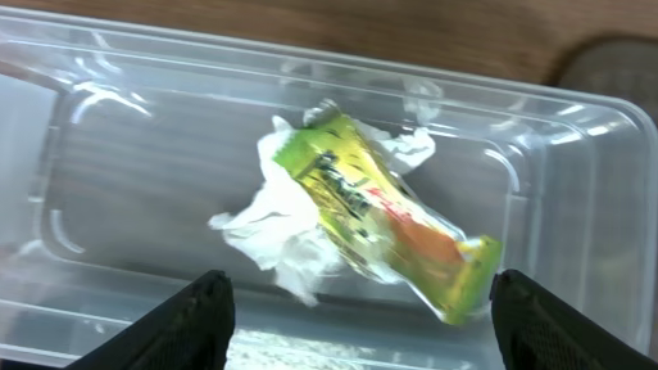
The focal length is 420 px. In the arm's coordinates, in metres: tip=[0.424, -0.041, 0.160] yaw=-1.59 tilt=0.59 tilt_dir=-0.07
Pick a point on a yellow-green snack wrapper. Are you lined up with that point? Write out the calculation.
Yellow-green snack wrapper: at (391, 238)
Spot straight below the gripper: (348, 240)
Offset right in the image ≈ 0.022 m
Offset up in the image ≈ 0.001 m
Image right, in the arm's axes = (cos(yaw), sin(yaw)) = (cos(-1.59), sin(-1.59)) = (-0.019, -1.000)
Image up, in the arm's axes = (-sin(yaw), cos(yaw)) = (1.000, -0.019)
Move = offset right * image right + offset up * image up = 0.022 * (-0.019, -1.000) + 0.001 * (1.000, -0.019) = (0.001, -0.022) m
New position = tip + move = (0.424, -0.041) + (0.001, -0.022) = (0.425, -0.063) m
Distance to move = sqrt(0.001^2 + (-0.022)^2) = 0.022 m
Lined up (within 0.02 m)? 0.022 >= 0.02, so no
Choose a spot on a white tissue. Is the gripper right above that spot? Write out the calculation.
White tissue: at (275, 231)
Spot straight below the gripper: (348, 240)
Offset right in the image ≈ -0.041 m
Offset up in the image ≈ 0.002 m
Image right, in the arm's axes = (cos(yaw), sin(yaw)) = (cos(-1.59), sin(-1.59)) = (-0.019, -1.000)
Image up, in the arm's axes = (-sin(yaw), cos(yaw)) = (1.000, -0.019)
Move = offset right * image right + offset up * image up = -0.041 * (-0.019, -1.000) + 0.002 * (1.000, -0.019) = (0.003, 0.041) m
New position = tip + move = (0.424, -0.041) + (0.003, 0.041) = (0.427, 0.000) m
Distance to move = sqrt(0.003^2 + 0.041^2) = 0.041 m
Lined up (within 0.02 m)? 0.041 >= 0.02, so no
